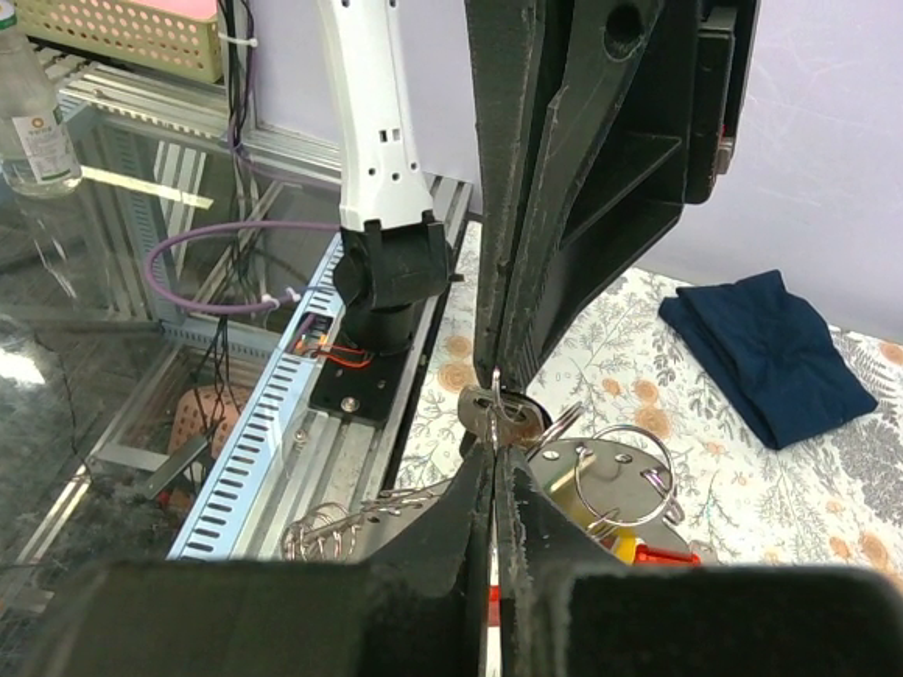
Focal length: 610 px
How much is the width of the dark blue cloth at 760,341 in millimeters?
209
